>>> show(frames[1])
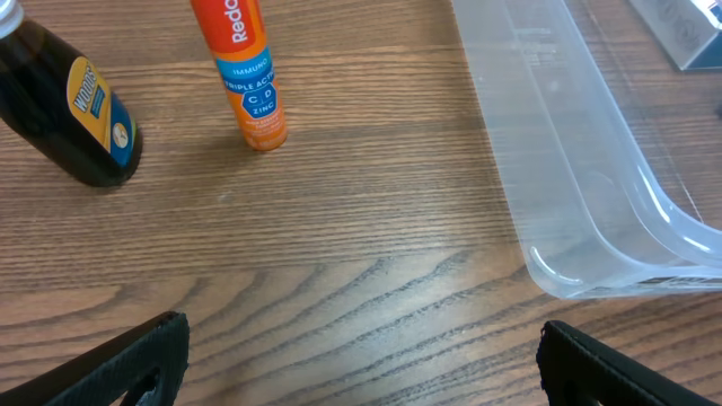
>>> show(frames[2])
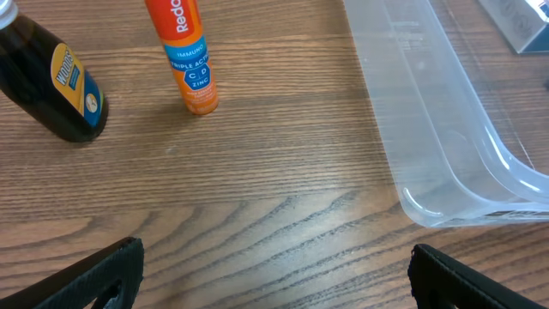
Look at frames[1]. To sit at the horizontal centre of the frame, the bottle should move right.
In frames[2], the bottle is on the left.
